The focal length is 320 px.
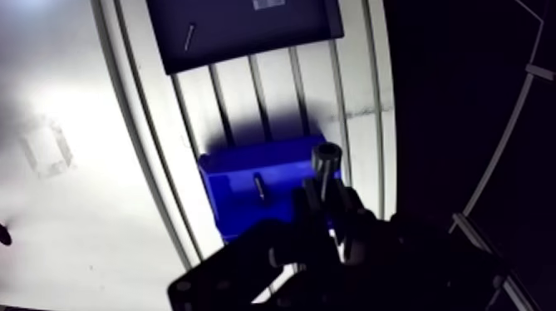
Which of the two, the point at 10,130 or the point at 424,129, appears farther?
the point at 424,129

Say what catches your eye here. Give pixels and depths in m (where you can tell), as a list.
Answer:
- thin dark screw (258,185): 0.432 m
- small slim screw (190,34): 0.345 m
- bolt (325,163): 0.159 m
- blue bin (234,178)
- dark tray (247,37): 0.356 m

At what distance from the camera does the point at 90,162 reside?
1.317 ft

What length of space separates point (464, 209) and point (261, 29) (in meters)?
1.790

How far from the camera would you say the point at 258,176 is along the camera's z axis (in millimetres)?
437

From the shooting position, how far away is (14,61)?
330mm

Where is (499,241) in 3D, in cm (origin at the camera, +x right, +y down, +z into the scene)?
(126.5, 48.1, 144.1)

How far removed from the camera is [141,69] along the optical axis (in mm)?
368

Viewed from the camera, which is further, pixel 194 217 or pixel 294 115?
pixel 194 217

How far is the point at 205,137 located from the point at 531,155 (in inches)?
67.03

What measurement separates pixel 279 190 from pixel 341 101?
0.148 m

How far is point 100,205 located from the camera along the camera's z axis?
43.2 centimetres

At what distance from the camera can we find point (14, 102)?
354mm

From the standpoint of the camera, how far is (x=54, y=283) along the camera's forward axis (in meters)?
0.506

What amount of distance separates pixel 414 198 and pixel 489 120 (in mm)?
599

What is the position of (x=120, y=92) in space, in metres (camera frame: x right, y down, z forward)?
(-0.204, -0.083, 0.375)

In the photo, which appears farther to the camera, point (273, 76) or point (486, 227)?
point (486, 227)

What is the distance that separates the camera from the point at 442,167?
4.985 ft
